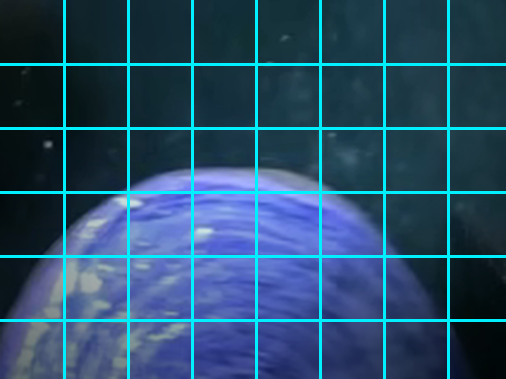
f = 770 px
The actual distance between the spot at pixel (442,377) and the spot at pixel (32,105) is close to 139mm.
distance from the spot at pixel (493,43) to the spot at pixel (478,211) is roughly 48mm
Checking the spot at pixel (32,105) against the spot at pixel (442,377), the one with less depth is the spot at pixel (442,377).
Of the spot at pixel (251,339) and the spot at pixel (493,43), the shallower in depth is the spot at pixel (251,339).
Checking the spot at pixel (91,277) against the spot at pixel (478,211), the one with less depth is the spot at pixel (91,277).
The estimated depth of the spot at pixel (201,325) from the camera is 97mm.
